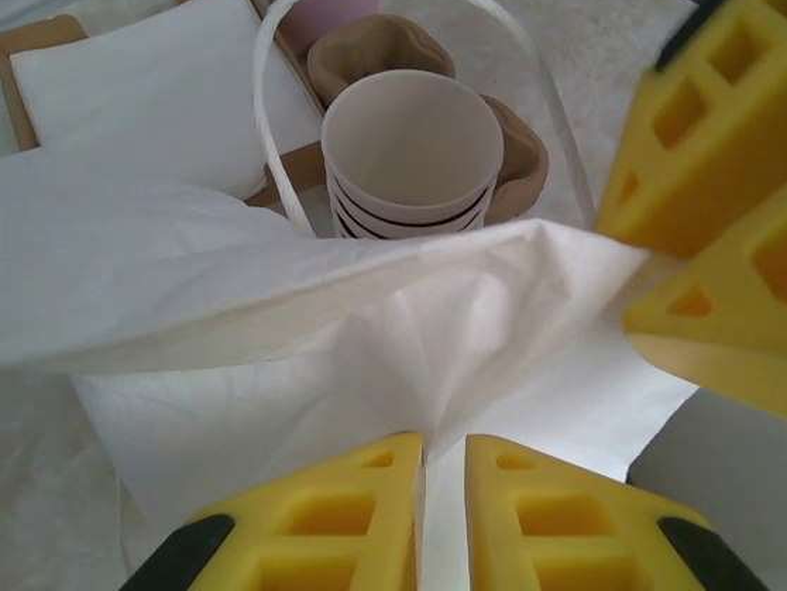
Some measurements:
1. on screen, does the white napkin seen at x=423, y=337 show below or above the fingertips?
In the picture, the white napkin seen at x=423, y=337 is above the fingertips.
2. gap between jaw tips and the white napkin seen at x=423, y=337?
About 26 millimeters from the white napkin seen at x=423, y=337.
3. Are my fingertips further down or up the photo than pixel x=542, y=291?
The fingertips are further down in the photo.
